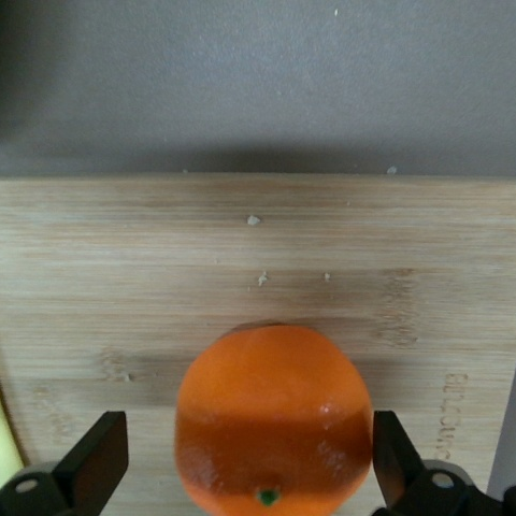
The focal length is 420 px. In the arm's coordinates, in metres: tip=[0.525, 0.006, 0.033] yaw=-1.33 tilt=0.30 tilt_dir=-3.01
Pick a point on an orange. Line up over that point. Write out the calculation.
Orange: at (274, 414)
Spot straight below the gripper: (251, 420)
Offset right in the picture ≈ 0.011 m
Offset up in the picture ≈ 0.024 m
Picture right, in the arm's axes = (cos(yaw), sin(yaw)) = (cos(-1.33), sin(-1.33)) = (0.238, -0.971)
Picture up, in the arm's axes = (-sin(yaw), cos(yaw)) = (0.971, 0.238)
Move = offset right · picture right + offset up · picture up = 0.011 · (0.238, -0.971) + 0.024 · (0.971, 0.238) = (0.026, -0.005) m
Target = tip + move = (0.525, 0.006) + (0.026, -0.005) = (0.551, 0.001) m
Length of the move = √(0.026² + (-0.005)²) = 0.026 m
Lined up before moving (within 0.02 m)? 0.026 ≥ 0.02, so no
